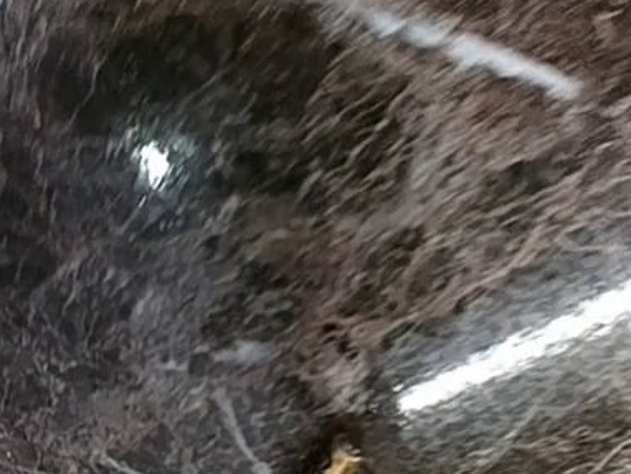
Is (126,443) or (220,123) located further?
(126,443)

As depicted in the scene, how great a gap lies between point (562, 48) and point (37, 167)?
0.418ft

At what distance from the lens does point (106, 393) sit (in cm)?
14.4

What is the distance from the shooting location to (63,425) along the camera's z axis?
147 mm

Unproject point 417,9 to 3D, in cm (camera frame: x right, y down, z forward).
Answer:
(2.2, -5.0, 11.6)

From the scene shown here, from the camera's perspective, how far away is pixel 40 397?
145 millimetres

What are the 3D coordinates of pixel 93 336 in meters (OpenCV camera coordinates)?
(-0.058, 0.025, 0.139)

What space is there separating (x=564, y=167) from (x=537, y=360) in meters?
0.049

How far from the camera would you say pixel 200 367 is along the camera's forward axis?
0.460 feet

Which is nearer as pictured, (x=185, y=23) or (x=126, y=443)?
(x=185, y=23)

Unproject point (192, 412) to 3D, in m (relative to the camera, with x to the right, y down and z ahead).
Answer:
(-0.033, 0.046, 0.144)

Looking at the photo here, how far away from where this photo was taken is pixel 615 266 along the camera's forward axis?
12.9cm

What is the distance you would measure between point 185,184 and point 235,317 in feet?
0.113

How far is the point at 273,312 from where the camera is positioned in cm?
13.5

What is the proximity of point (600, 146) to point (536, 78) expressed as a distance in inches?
0.88

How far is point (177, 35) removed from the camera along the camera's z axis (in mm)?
119

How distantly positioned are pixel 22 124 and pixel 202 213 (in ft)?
0.168

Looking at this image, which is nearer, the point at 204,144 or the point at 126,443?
the point at 204,144

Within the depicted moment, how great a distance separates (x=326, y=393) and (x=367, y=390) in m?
0.011

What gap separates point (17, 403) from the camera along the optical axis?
14.6 cm

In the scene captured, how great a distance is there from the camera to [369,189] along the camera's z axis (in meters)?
0.127
